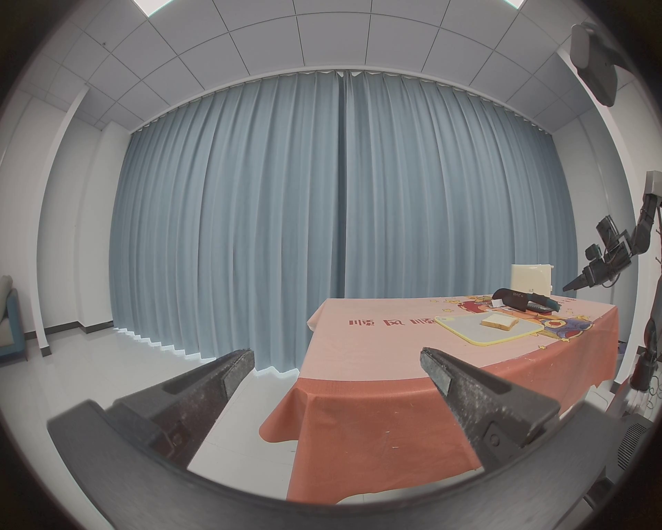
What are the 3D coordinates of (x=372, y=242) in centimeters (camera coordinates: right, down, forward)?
(28.2, -15.0, 123.6)

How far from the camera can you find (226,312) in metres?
1.29

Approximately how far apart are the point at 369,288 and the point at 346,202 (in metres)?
0.62

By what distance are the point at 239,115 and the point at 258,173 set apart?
76.7cm

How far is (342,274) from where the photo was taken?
1.24 meters

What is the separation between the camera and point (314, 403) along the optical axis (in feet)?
0.57

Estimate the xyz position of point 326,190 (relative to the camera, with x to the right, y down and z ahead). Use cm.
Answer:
(-4.0, -52.3, 124.2)

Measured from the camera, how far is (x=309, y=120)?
125.5cm

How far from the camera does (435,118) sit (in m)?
1.21

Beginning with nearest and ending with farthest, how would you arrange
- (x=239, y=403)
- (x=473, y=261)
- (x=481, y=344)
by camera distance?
(x=481, y=344)
(x=239, y=403)
(x=473, y=261)

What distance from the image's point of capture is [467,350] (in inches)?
9.96

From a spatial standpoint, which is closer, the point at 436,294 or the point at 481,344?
the point at 481,344

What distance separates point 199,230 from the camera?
1304mm

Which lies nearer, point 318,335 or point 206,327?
point 318,335

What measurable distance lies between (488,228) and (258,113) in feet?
7.46

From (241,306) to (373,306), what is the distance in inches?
43.11

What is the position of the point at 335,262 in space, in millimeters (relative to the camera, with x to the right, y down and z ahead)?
(28, -10, 1239)

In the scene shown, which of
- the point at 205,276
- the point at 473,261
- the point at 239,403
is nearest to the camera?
the point at 239,403

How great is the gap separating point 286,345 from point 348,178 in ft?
4.29

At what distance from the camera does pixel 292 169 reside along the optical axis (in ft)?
4.15

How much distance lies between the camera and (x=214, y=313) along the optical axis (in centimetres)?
129.6

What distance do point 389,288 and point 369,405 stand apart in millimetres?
1146

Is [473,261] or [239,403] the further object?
[473,261]
